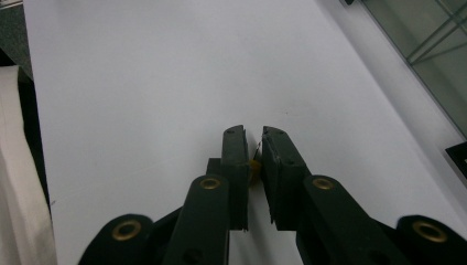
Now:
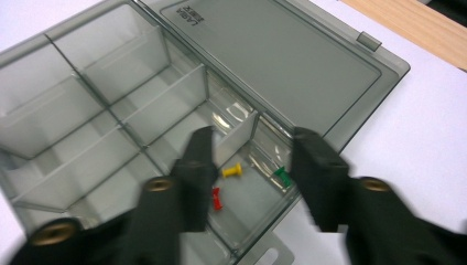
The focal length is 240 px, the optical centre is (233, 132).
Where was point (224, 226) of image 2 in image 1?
out of view
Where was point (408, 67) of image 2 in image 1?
out of view
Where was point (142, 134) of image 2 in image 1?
out of view
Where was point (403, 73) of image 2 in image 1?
out of view
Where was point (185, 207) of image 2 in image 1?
on the gripper
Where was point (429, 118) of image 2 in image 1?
out of view
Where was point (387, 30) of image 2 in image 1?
out of view
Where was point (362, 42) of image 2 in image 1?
out of view
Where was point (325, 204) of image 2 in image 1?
on the gripper
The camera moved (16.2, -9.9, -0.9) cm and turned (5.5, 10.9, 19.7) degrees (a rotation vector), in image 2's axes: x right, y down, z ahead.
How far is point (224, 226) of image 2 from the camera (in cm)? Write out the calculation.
Match in image 1: out of view, so can't triangulate
Depth ≈ 15.3 cm
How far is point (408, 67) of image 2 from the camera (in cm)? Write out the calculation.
Match in image 1: out of view, so can't triangulate
Depth ≈ 20.1 cm
